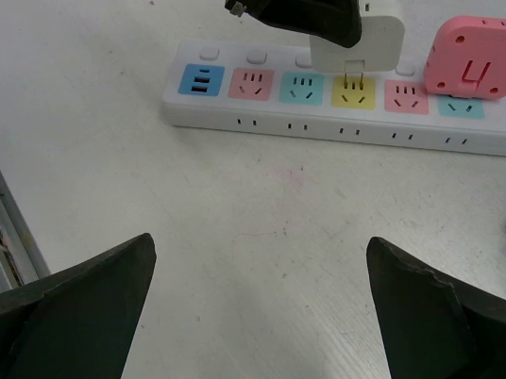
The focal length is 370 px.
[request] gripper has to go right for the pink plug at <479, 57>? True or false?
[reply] true
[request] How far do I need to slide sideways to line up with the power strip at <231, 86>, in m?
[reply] 0.031 metres to the left.
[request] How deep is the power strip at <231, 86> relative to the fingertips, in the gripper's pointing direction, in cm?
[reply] Approximately 18.7 centimetres.
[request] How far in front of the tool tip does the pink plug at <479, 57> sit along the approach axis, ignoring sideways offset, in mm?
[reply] Roughly 165 millimetres.
